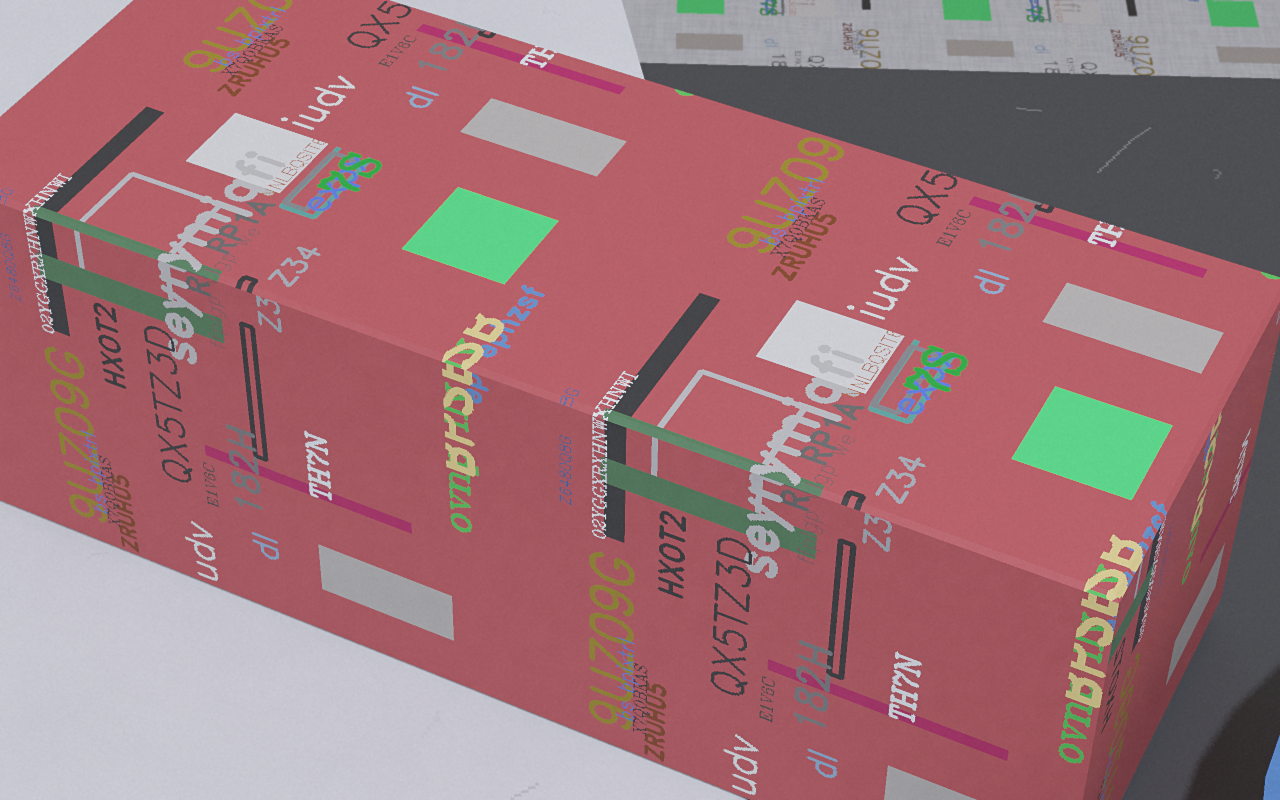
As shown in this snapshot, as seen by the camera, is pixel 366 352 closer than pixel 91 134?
Yes

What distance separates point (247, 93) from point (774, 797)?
13.7 cm

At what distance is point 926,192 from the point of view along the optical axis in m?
0.431

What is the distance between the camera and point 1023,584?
1.229ft

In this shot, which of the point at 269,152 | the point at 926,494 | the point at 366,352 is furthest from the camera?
the point at 269,152

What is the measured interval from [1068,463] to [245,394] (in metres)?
0.125

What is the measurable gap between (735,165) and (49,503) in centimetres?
12.9

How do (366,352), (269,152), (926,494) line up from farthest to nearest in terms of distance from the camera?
(269,152)
(366,352)
(926,494)

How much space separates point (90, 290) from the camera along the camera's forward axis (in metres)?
0.429

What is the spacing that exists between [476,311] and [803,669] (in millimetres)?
70

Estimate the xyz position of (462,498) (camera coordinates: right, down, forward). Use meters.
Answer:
(-0.026, 0.015, 0.418)

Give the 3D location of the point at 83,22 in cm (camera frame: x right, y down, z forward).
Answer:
(-11.4, -7.7, 58.0)

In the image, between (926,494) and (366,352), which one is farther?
(366,352)

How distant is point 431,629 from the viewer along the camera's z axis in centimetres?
44.2

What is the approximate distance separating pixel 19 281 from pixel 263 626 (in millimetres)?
68

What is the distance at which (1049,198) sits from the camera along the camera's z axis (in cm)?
54.6

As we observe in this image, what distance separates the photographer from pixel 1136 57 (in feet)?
6.801

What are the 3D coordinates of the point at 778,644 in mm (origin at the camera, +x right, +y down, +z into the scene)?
(20, 35, 405)

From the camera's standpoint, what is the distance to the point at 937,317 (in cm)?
40.9

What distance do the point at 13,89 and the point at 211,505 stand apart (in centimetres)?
15.0

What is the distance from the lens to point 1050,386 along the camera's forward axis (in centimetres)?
39.9

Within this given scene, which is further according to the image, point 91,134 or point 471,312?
point 91,134

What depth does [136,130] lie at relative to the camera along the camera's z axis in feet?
1.442
